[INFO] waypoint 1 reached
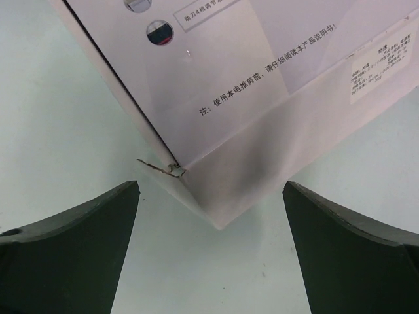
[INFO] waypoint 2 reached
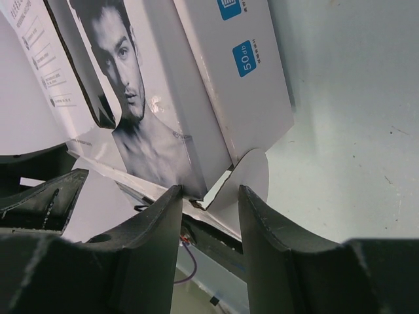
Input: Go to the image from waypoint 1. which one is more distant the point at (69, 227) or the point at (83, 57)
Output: The point at (83, 57).
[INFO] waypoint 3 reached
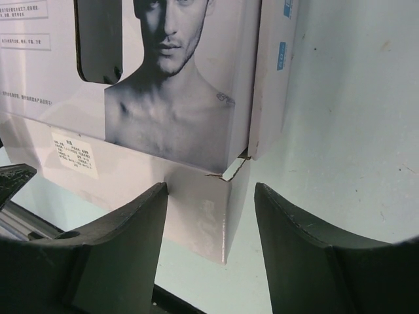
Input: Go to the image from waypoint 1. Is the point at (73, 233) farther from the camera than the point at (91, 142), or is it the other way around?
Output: The point at (91, 142).
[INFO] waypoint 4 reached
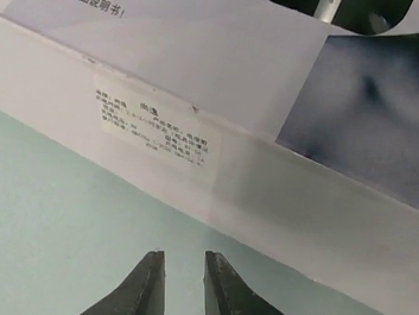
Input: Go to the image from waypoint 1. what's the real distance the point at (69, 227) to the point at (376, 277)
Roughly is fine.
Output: 9 cm.
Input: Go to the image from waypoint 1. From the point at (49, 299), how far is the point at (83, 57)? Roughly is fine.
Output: 19 cm.
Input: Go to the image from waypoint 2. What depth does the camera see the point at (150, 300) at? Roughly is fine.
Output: 8 cm.
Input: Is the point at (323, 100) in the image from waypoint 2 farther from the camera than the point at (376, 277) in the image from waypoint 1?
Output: Yes.
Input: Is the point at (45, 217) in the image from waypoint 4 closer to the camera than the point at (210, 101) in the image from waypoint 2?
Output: No.
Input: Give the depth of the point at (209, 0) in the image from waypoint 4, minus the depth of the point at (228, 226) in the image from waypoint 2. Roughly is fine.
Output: -3 cm.
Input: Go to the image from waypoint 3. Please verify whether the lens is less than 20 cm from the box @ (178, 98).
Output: Yes.
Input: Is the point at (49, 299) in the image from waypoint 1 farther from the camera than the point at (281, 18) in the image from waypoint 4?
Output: No.
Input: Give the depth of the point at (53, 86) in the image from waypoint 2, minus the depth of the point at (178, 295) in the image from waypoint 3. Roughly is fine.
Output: -13 cm.
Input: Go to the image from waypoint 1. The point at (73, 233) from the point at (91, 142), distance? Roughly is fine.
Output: 13 cm.
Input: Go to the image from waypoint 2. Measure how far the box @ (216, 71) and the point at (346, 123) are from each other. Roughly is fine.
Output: 10 cm.
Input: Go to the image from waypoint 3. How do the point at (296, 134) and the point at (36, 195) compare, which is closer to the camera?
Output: The point at (296, 134).
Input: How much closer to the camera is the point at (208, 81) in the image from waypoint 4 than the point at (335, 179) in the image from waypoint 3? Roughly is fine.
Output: 10 cm.
